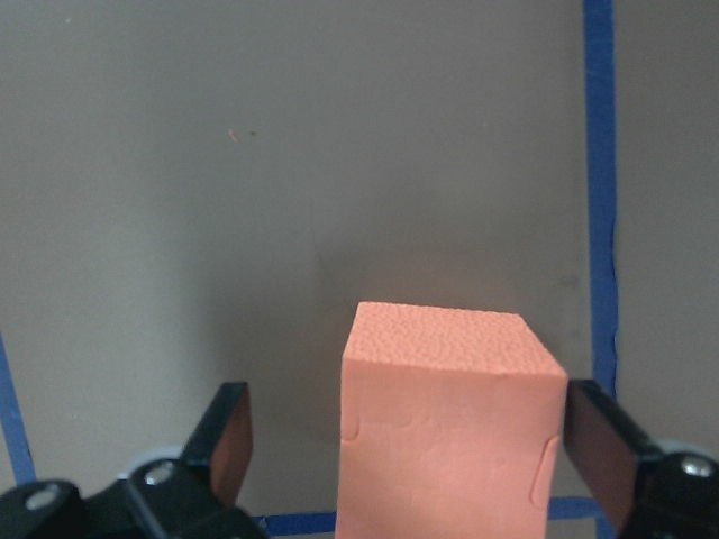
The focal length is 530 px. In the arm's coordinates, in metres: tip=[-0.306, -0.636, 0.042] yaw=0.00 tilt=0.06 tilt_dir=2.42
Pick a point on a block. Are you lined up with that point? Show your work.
Block: pixel (449, 438)
Going straight down, the gripper lands at: (406, 395)
Error right in the picture: about 0.012 m
Error up in the picture: about -0.004 m
Picture right, in the arm's axes = (cos(yaw), sin(yaw)) = (cos(0.00), sin(0.00)) = (1.000, 0.000)
Picture up, in the arm's axes = (-sin(yaw), cos(yaw)) = (0.000, 1.000)
Move = error right * picture right + error up * picture up = 0.012 * (1.000, 0.000) + (-0.004) * (0.000, 1.000) = (0.012, -0.004) m
Target = tip + move = (-0.306, -0.636) + (0.012, -0.004) = (-0.294, -0.640) m
Length of the move = sqrt(0.012^2 + (-0.004)^2) = 0.013 m
Lined up (within 0.02 m)? 0.013 < 0.02, so yes
